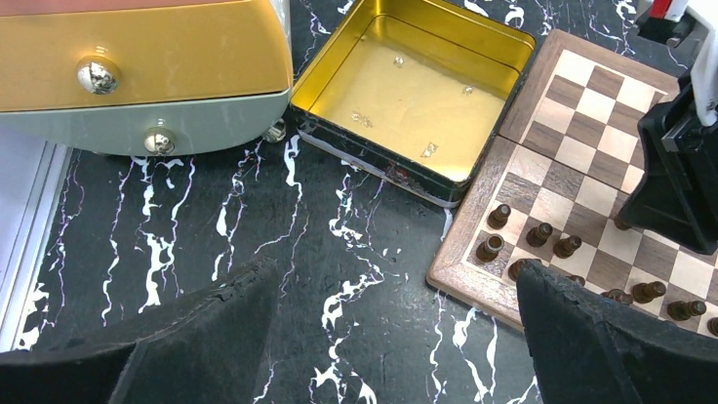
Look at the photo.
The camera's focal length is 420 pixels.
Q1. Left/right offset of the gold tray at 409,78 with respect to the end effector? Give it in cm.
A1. 0.8 cm to the right.

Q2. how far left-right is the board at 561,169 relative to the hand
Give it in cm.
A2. 14.0 cm to the right.

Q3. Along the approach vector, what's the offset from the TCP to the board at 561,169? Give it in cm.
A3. About 18.5 cm.

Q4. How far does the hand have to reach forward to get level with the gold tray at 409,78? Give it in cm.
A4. About 29.3 cm.

